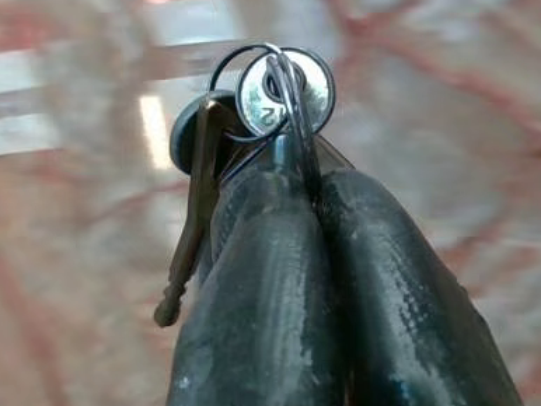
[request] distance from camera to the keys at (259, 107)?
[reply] Around 9.9 cm.
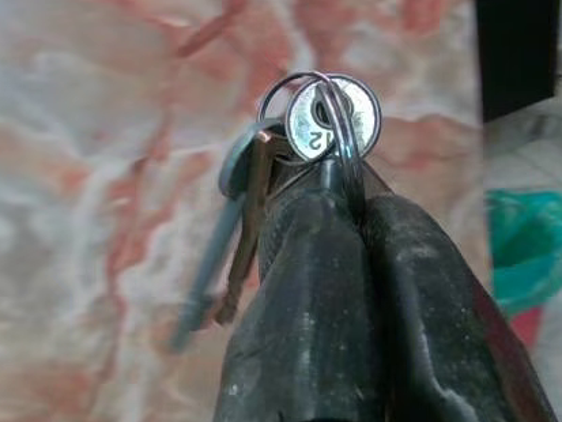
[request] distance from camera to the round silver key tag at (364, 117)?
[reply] Around 9.9 cm.
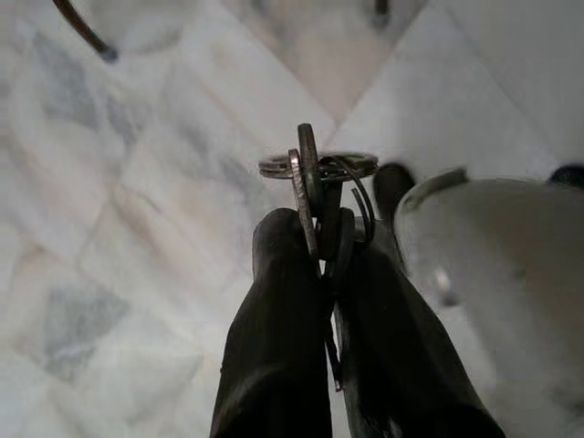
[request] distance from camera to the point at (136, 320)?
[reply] Around 73.1 cm.
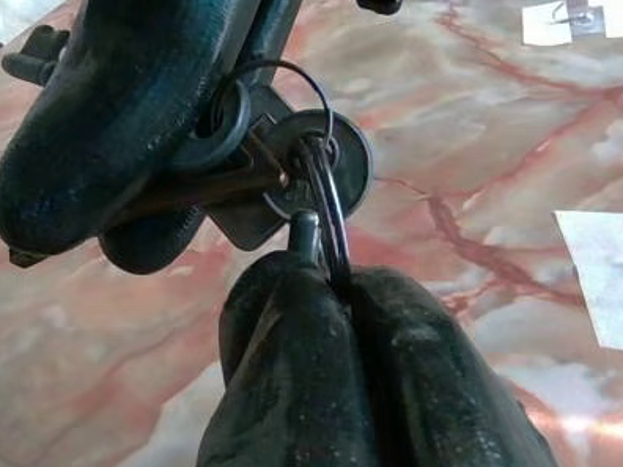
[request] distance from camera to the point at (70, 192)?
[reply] Around 8.9 cm.
